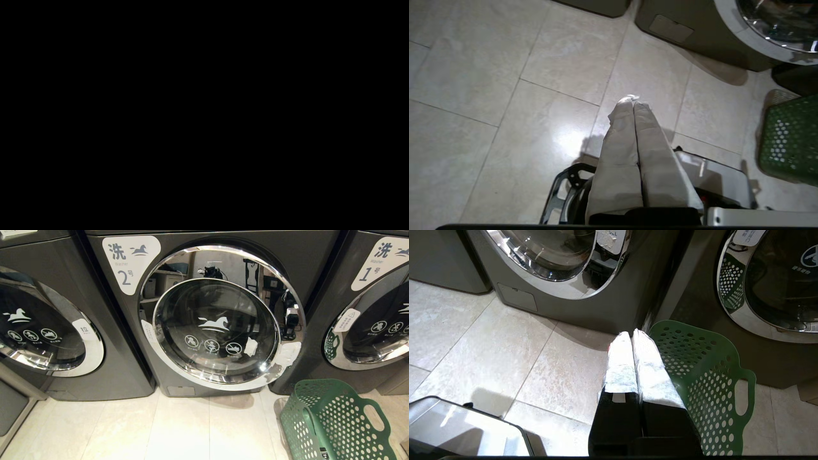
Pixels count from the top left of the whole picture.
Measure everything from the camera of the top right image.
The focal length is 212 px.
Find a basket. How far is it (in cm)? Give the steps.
Position in the image: (789, 140)
Endpoints: (787, 101), (787, 180)
Apparent size = 180 − 101 = 79 px
Actual size ≈ 32.0 cm
Depth = focal length × actual size ÷ apparent size = 212 × 32.0 ÷ 79 = 85.9 cm
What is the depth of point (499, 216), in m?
0.75
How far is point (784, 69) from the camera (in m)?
0.93
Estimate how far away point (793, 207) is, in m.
0.93
